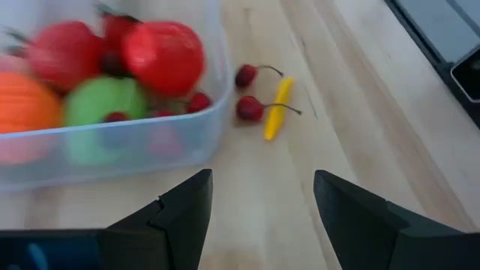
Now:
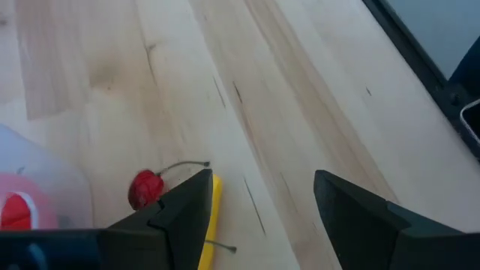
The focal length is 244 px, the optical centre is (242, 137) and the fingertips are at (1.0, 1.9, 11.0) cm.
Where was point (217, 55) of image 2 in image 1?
[291, 21]
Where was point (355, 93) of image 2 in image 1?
[381, 56]
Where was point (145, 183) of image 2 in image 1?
[248, 70]
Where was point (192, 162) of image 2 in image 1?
[274, 68]
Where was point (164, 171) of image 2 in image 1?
[260, 67]
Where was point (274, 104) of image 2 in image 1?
[326, 53]
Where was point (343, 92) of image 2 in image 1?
[373, 54]
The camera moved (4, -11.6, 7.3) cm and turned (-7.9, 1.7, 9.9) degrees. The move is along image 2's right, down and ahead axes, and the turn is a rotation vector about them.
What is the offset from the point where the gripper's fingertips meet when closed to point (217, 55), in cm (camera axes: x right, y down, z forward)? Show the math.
Match in image 1: (291, 21)
Lens distortion: small
Without the rotation = (291, 21) rotated by (7.9, -1.7, -9.9) degrees = (262, -30)
Shift in y = -30 - 55 = -85 px
Pixels from centre = -30 - 137 = -167 px
Depth = (focal length · move down - pixels from centre · move ahead) / shift = (244 · (-11.6) - (-167) · 7.3) / (-85) = (-2830.4 - (-1219.1)) / (-85) = -1611.3 / (-85) = 19.0 cm
Right of the camera = (x - centre x) · depth / focal length = (217 - 242) · 19.0 / 244 = -1.9 cm
Down from the camera = (y - centre y) · depth / focal length = (55 - 137) · 19.0 / 244 = -6.4 cm
Offset = (right, down, depth) - fingertips = (-1.9, -6.4, 19.0) - (1.0, 1.9, 11.0) = (-2.9, -8.3, 8.0) cm
If I closed now, would that point be between the fingertips? no
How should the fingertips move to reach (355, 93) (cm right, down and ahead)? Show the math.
Match in image 1: (381, 56)
Lens distortion: small
Without the rotation = (381, 56) rotated by (7.9, -1.7, -9.9) degrees = (361, -5)
Shift in y = -5 - 93 = -98 px
Pixels from centre = -5 - 137 = -142 px
Depth = (focal length · move down - pixels from centre · move ahead) / shift = (244 · (-11.6) - (-142) · 7.3) / (-98) = (-2830.4 - (-1036.6)) / (-98) = -1793.8 / (-98) = 18.3 cm
Right of the camera = (x - centre x) · depth / focal length = (355 - 242) · 18.3 / 244 = 8.5 cm
Down from the camera = (y - centre y) · depth / focal length = (93 - 137) · 18.3 / 244 = -3.3 cm
Offset = (right, down, depth) - fingertips = (8.5, -3.3, 18.3) - (1.0, 1.9, 11.0) = (7.5, -5.2, 7.3) cm
If I closed now, would that point be between the fingertips? no
